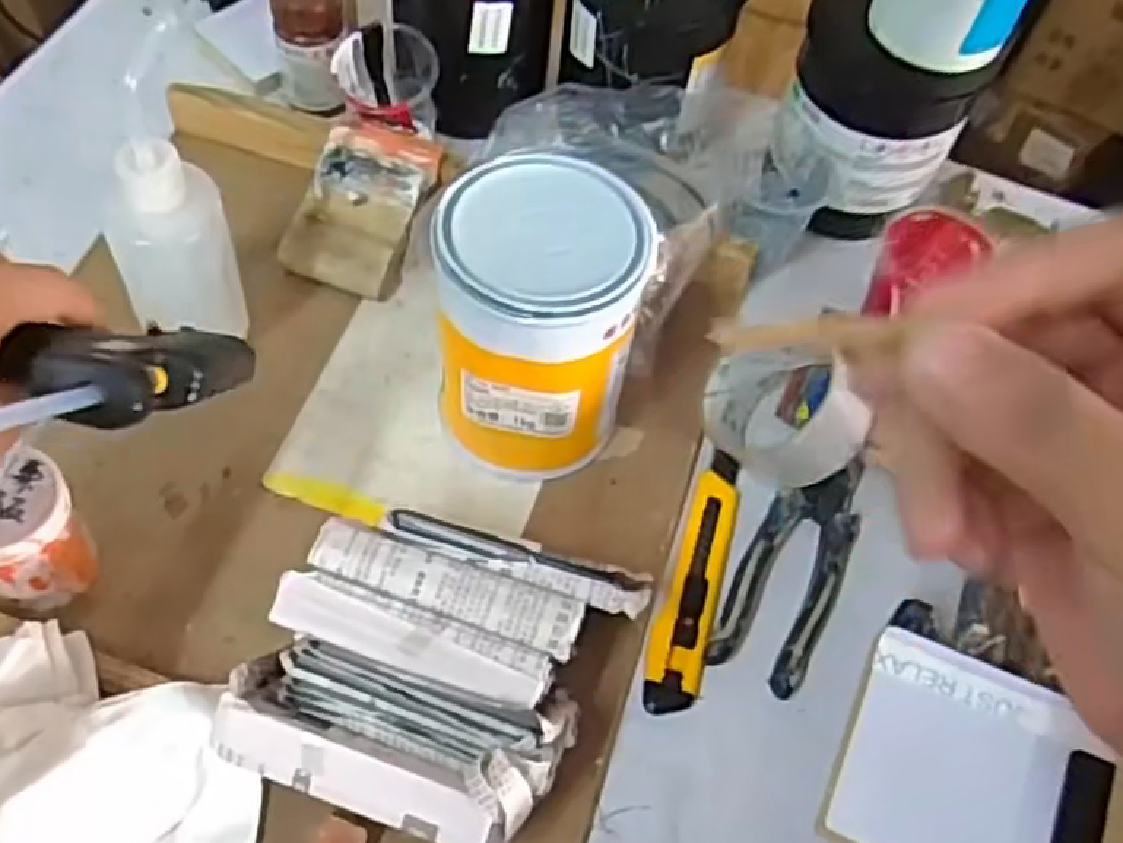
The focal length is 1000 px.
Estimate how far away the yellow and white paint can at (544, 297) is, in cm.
52.6
